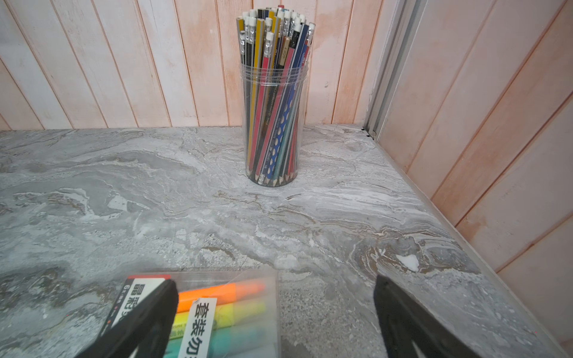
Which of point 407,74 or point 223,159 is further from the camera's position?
point 407,74

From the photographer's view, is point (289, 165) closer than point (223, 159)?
Yes

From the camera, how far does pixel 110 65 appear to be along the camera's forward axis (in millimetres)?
407

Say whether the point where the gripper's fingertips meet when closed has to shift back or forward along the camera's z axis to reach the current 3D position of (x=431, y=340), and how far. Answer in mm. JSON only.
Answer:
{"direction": "back", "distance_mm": 33}

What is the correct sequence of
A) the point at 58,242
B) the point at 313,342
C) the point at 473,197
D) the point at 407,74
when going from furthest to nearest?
1. the point at 407,74
2. the point at 473,197
3. the point at 58,242
4. the point at 313,342

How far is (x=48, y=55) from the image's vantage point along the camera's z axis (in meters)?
0.391

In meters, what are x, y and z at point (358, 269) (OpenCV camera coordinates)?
(0.088, 0.091, 0.206)

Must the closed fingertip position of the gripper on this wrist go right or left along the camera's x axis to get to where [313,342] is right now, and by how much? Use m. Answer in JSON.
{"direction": "right", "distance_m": 0.034}

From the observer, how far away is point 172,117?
1.545ft

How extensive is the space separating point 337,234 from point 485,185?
0.218m

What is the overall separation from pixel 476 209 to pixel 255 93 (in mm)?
337

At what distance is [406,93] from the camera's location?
0.404 m

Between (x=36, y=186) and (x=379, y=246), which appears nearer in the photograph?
(x=379, y=246)

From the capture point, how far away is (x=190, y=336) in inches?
5.83

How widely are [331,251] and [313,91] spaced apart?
349 mm

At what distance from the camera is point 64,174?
315mm

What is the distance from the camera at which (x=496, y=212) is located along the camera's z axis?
0.839 feet

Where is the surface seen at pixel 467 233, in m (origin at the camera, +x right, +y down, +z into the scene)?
(0.286, 0.080, 0.294)

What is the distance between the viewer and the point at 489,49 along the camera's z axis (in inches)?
10.28

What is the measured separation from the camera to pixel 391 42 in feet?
1.314

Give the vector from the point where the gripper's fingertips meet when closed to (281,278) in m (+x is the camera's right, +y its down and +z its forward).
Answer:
(0.010, 0.046, 0.104)

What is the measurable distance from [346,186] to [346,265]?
12.2 centimetres

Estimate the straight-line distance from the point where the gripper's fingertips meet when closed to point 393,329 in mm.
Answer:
53

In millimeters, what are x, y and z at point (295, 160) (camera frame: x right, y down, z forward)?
(33, -20, 293)

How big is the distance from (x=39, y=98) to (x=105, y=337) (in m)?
0.616

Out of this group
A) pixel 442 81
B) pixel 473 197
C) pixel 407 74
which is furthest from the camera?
pixel 407 74

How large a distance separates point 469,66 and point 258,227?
0.363 metres
